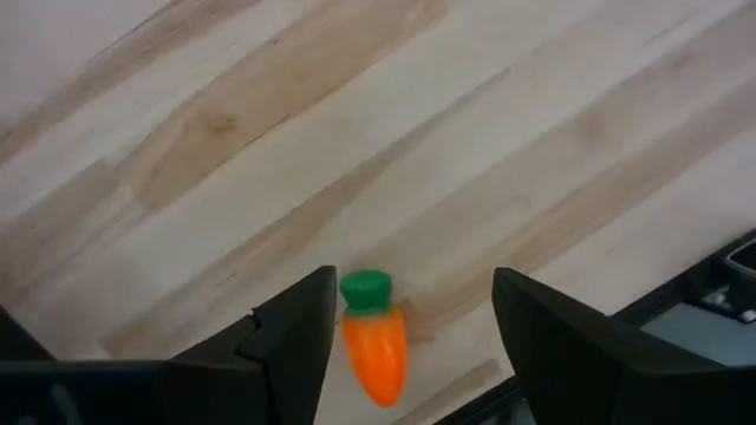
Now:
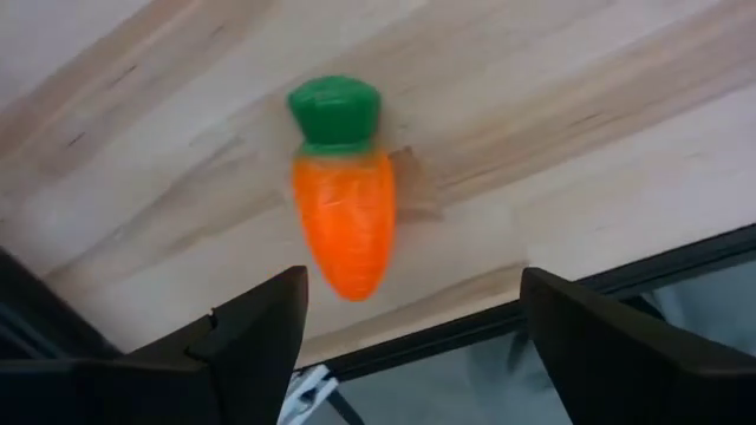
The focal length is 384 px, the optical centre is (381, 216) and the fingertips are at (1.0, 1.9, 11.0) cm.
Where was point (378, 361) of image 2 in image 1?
out of view
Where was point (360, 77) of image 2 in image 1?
[378, 267]
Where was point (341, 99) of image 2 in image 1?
[372, 286]
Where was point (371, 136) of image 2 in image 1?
[389, 301]
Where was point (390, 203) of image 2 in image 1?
[403, 336]
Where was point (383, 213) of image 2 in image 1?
[400, 344]
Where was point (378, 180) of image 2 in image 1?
[395, 324]
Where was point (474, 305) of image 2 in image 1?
[465, 397]
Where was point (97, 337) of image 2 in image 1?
out of view
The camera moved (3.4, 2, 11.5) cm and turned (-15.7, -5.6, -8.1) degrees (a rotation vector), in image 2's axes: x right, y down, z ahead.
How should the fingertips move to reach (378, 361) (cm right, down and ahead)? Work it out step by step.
Same point in image 1: out of view, so can't triangulate
Depth ≈ 28.4 cm
Right of the camera = (x - centre x) * depth / focal length = (378 - 381) * 28.4 / 384 = -0.2 cm
Down from the camera = (y - centre y) * depth / focal length = (361 - 216) * 28.4 / 384 = 10.7 cm
From the fingertips = (right, down, depth) - fingertips = (-0.2, 10.7, 28.4) - (1.0, 1.9, 11.0) = (-1.2, 8.8, 17.4) cm
Between the fingers? no
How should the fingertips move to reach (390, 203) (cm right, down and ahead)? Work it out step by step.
Same point in image 1: (403, 336)
Lens distortion: small
Without the rotation = (403, 336) rotated by (15.7, 5.6, 8.1) degrees = (430, 232)
Disparity in x = 430 - 390 = 40 px
Pixels from centre = 430 - 381 = 49 px
Depth = (focal length * move right - pixels from centre * move ahead) / disparity = (384 * 3.4 - 49 * 11.5) / 40 = (1305.6 - 563.5) / 40 = 742.1 / 40 = 18.6 cm
Right of the camera = (x - centre x) * depth / focal length = (390 - 381) * 18.6 / 384 = 0.4 cm
Down from the camera = (y - centre y) * depth / focal length = (203 - 216) * 18.6 / 384 = -0.6 cm
From the fingertips = (right, down, depth) - fingertips = (0.4, -0.6, 18.6) - (1.0, 1.9, 11.0) = (-0.6, -2.5, 7.6) cm
Between the fingers? no
